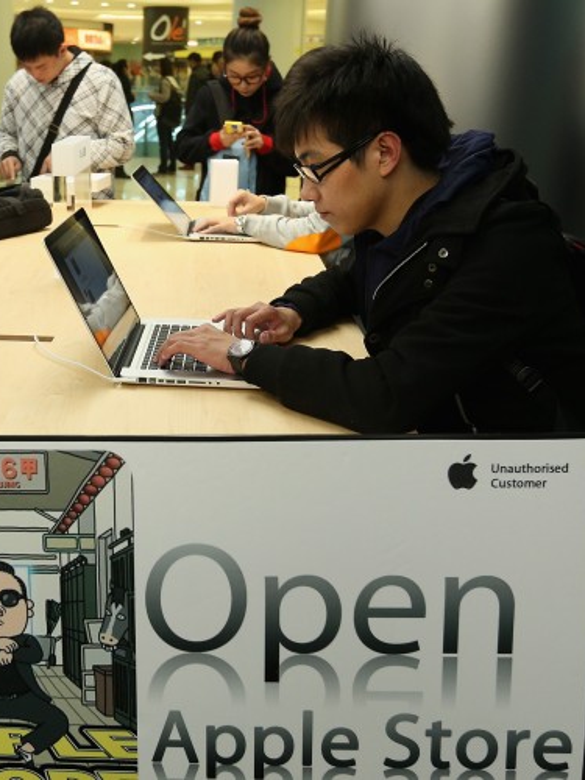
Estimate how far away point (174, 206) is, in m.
2.895
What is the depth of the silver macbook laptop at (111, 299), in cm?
150.3
